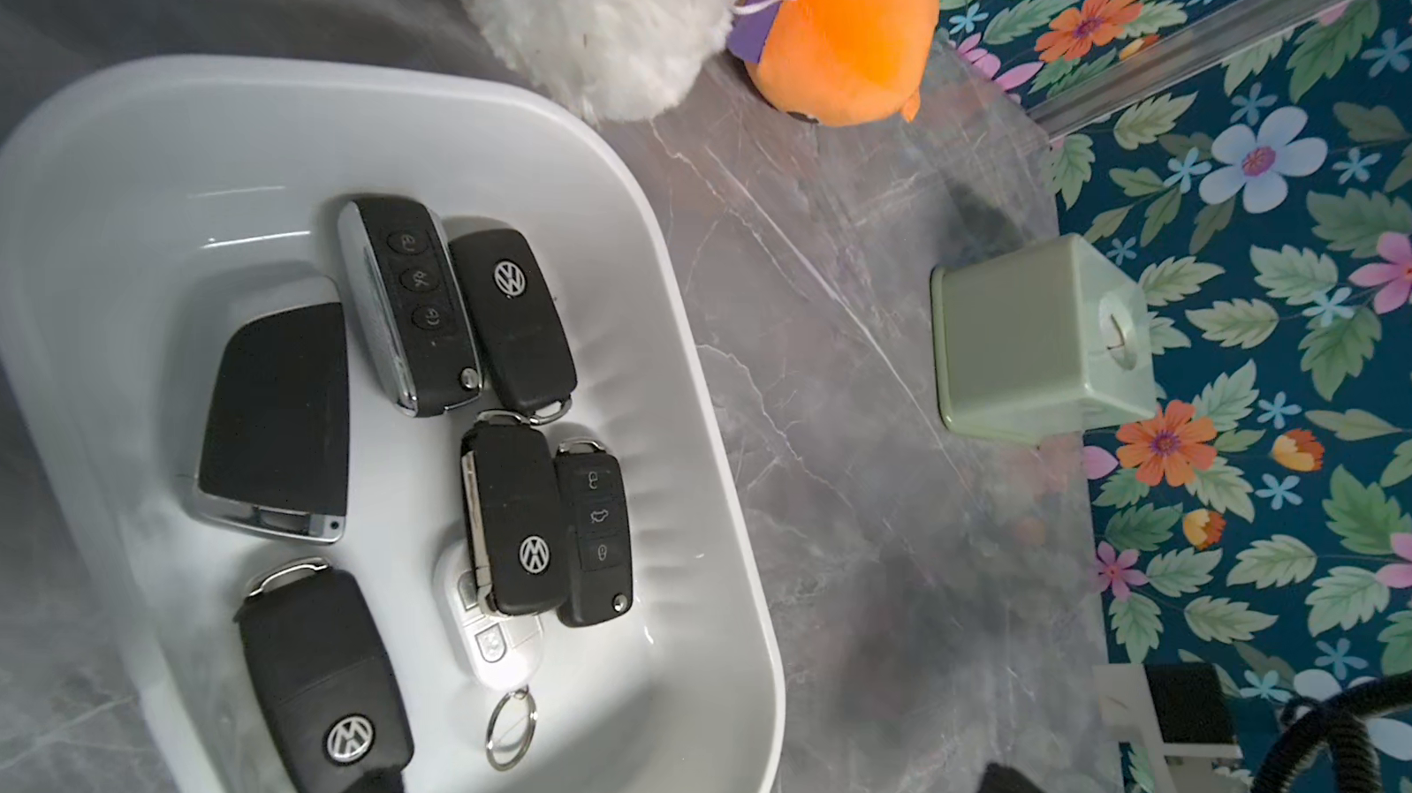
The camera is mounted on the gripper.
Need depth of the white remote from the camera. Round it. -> 21 centimetres
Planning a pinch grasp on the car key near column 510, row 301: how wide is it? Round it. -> 3 centimetres
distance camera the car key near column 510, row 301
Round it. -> 22 centimetres
